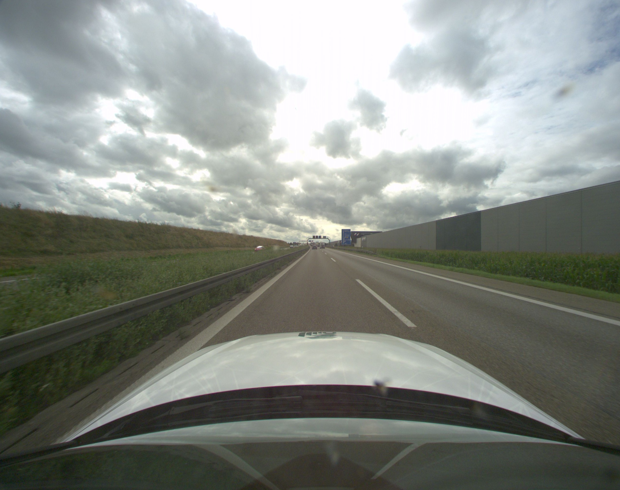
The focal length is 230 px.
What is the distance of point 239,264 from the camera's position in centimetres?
876

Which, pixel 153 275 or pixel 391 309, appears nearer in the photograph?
pixel 153 275

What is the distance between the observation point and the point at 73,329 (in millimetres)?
2668

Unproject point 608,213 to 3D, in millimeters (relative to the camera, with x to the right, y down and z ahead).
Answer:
(57159, -5772, 45114)

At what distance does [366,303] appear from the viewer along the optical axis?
6.07 meters

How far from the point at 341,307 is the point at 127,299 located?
4183 mm

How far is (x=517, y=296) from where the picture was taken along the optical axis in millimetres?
6630

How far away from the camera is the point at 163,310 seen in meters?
4.09

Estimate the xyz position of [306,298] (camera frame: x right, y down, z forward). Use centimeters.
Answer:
(-24, 158, 673)

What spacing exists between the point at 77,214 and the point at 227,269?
32003mm

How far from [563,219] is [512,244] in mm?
14629

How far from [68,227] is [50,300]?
104 feet

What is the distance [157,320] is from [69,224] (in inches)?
1254

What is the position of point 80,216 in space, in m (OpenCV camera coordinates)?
(-27.89, -3.20, 27.70)

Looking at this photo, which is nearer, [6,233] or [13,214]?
[6,233]

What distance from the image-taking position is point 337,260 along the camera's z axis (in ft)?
75.3

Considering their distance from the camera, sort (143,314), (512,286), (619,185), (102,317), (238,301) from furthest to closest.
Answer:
(619,185) > (512,286) > (238,301) > (143,314) > (102,317)

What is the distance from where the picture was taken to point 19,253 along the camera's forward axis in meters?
17.8

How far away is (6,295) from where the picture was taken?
2.64 metres

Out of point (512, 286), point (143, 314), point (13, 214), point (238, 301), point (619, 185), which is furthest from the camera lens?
point (619, 185)

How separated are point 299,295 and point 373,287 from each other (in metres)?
2.72

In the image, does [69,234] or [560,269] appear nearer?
[560,269]

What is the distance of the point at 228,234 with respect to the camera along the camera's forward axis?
7523 cm
